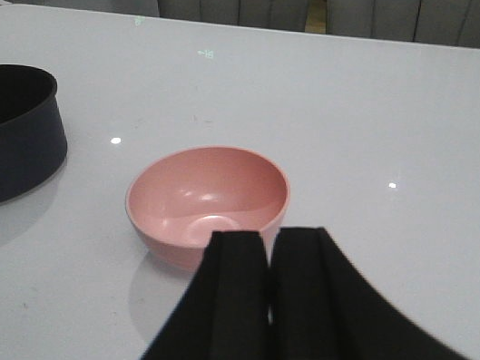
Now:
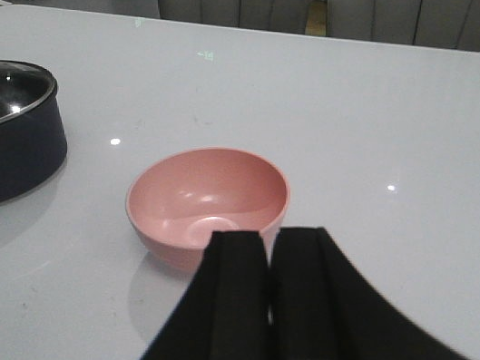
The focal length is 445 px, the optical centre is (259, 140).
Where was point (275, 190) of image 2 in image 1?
[275, 189]
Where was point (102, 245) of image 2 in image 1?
[103, 244]
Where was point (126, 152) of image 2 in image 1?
[126, 152]
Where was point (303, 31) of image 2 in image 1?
[303, 28]
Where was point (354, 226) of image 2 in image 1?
[354, 224]
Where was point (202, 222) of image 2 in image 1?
[202, 221]
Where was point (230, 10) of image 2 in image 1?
[229, 8]
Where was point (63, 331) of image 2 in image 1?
[63, 331]
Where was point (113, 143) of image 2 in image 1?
[114, 143]
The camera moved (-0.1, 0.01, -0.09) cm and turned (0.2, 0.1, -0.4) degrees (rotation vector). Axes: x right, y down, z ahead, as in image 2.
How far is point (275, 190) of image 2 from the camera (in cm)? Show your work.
Match in image 1: (275, 189)
Lens distortion: small
Without the rotation = (275, 189) rotated by (-0.2, -0.1, 0.4) degrees = (274, 191)
Parallax in x = 274 - 275 = -1 px, too small to triangulate
Depth ≈ 39.1 cm
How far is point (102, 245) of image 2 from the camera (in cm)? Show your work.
Match in image 1: (103, 244)
Lens distortion: small
Without the rotation = (103, 244) rotated by (-0.2, -0.1, 0.4) degrees = (101, 245)
Parallax in x = 101 - 102 = -1 px, too small to triangulate
Depth ≈ 39.8 cm
